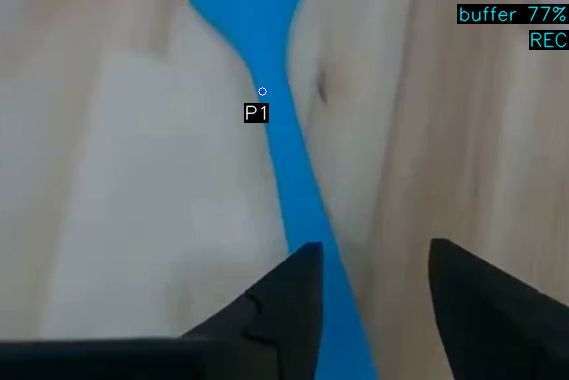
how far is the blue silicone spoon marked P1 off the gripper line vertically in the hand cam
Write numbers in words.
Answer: Up: thirty-seven millimetres.
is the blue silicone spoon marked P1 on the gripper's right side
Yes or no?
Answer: No.
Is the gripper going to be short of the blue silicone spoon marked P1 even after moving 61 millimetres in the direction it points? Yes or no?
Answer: No.
